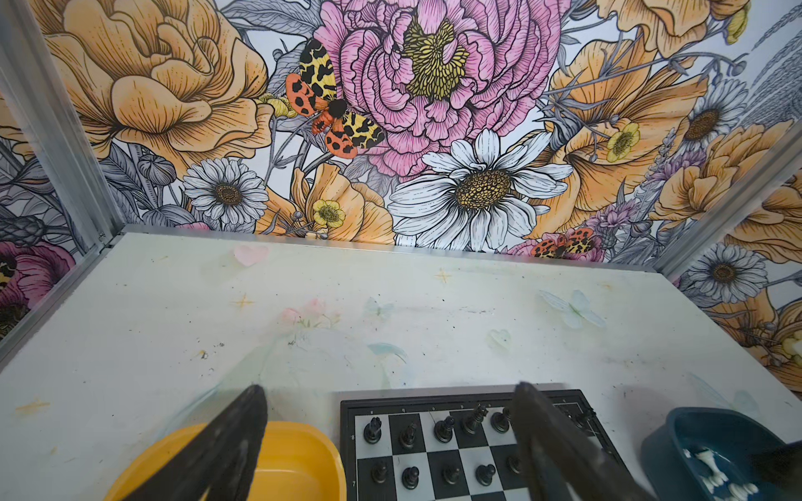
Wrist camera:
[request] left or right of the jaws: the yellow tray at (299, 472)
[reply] left
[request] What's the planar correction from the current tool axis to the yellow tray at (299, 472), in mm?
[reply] left 83 mm, down 209 mm
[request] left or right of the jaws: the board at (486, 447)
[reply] right
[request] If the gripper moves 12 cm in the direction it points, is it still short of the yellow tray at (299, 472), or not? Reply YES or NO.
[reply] NO
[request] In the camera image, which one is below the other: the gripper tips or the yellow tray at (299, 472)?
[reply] the yellow tray at (299, 472)
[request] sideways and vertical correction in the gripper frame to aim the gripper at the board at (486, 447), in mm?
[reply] right 104 mm, down 232 mm
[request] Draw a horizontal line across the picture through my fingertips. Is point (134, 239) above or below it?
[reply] above
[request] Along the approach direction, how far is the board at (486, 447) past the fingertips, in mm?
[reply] about 114 mm
